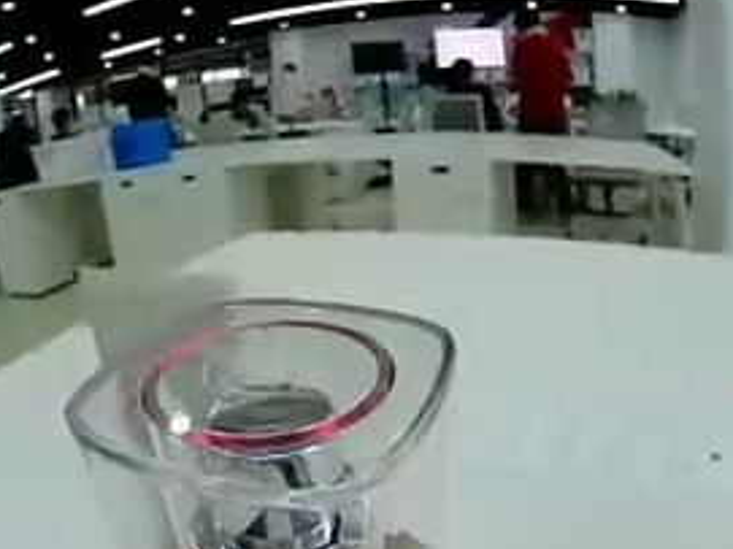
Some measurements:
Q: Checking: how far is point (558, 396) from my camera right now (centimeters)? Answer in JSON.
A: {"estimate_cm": 42.7}
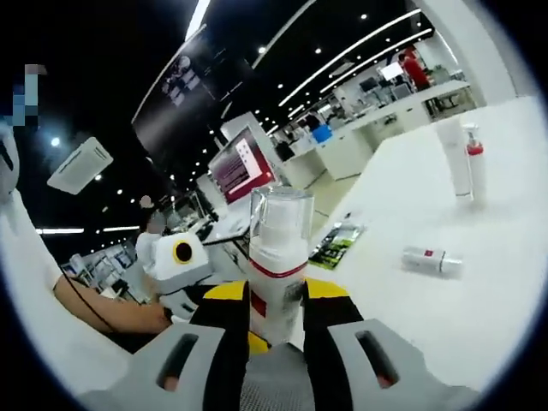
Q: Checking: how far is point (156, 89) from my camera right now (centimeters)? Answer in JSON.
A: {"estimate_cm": 52.9}
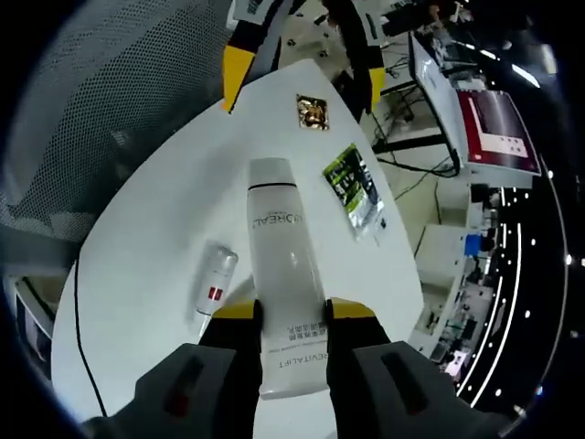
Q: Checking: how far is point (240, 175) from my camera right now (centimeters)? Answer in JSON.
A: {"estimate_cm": 23.5}
